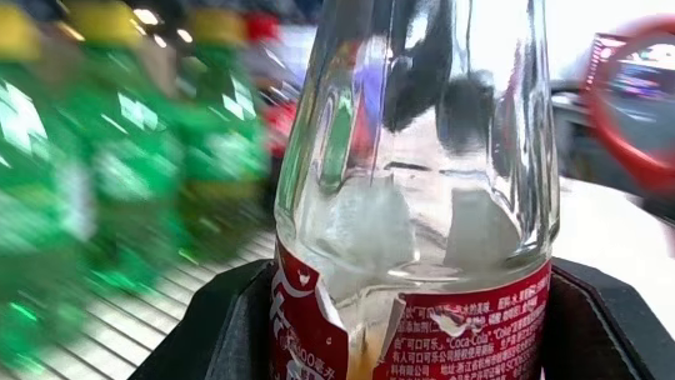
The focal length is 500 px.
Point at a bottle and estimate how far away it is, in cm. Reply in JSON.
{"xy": [451, 296], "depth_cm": 7.0}
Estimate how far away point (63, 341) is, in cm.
24.0
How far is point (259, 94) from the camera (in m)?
0.32
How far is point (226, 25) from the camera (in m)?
0.29
